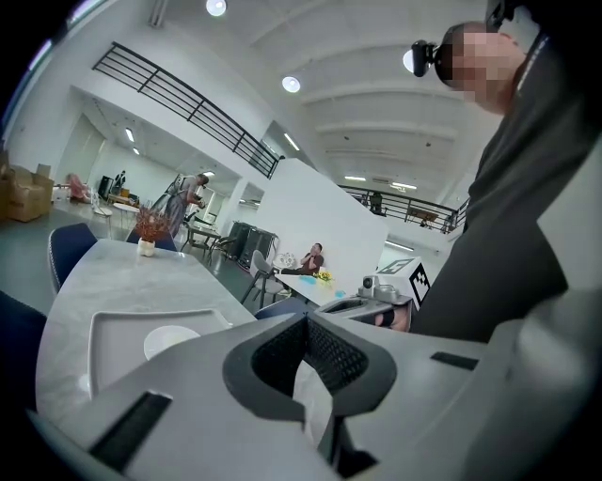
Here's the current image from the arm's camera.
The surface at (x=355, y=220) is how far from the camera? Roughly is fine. 3.0 m
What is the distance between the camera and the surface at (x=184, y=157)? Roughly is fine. 3.2 m
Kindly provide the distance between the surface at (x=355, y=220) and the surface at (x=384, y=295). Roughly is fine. 3.0 m
